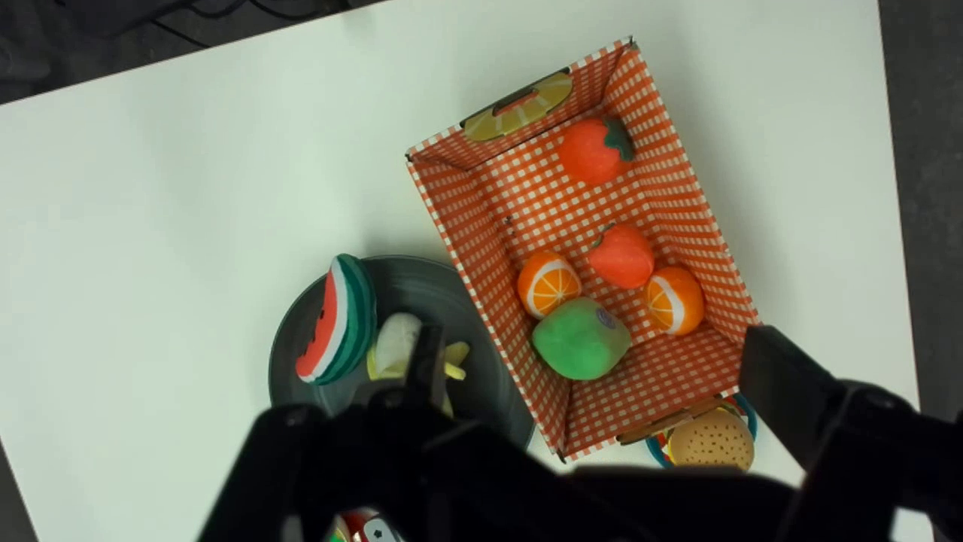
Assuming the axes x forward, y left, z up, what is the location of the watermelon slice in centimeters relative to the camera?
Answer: (45.6, 11.6, -4.0)
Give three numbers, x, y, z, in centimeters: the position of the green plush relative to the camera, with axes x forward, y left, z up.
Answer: (42.4, -7.6, -5.1)
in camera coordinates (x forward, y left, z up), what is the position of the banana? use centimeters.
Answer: (47.4, 7.4, -6.1)
